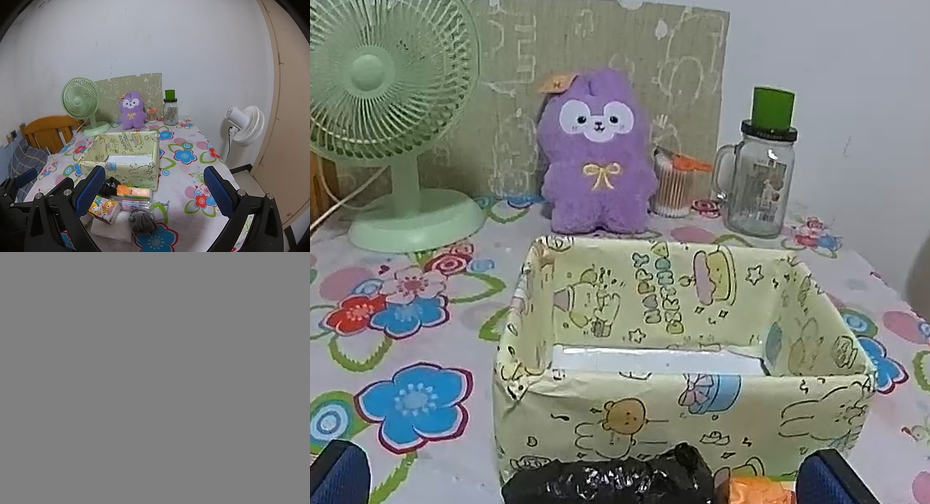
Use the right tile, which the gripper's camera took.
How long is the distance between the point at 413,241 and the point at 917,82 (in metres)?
0.80

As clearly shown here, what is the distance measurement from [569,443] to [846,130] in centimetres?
70.1

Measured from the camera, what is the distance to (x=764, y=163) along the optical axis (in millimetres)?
608

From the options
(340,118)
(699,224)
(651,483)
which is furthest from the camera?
(699,224)

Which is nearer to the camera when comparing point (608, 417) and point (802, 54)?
point (608, 417)

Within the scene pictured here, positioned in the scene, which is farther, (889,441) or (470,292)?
(470,292)

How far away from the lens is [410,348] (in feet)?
1.27

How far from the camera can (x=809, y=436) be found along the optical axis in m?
0.25

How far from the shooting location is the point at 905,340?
0.44 metres

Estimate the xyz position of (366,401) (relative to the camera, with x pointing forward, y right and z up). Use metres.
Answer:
(0.322, -0.180, -0.104)

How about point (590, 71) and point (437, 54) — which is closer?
point (437, 54)

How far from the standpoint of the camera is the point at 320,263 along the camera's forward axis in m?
0.51

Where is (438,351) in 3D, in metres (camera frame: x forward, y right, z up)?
(0.388, -0.145, -0.078)

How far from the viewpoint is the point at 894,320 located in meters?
0.48

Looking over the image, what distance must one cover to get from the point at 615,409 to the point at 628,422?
1.1 centimetres

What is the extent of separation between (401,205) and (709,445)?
0.48m

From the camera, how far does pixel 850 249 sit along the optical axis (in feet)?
2.09

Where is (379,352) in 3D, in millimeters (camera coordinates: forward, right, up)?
(379, -194, -79)

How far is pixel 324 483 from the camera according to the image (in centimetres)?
8.0

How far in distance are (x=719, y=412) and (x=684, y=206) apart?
0.47 metres

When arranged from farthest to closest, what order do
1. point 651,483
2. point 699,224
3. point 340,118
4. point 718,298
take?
point 699,224 → point 340,118 → point 718,298 → point 651,483

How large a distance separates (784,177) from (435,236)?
1.394ft

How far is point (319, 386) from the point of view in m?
0.33
